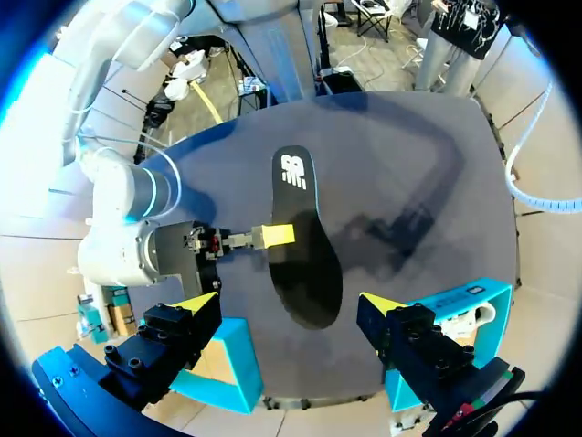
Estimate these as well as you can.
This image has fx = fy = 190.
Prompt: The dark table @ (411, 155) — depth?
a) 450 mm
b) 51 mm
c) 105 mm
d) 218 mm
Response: a

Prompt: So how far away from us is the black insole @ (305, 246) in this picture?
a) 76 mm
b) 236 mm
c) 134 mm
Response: b

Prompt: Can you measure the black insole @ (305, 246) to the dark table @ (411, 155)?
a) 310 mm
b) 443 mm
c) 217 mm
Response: b

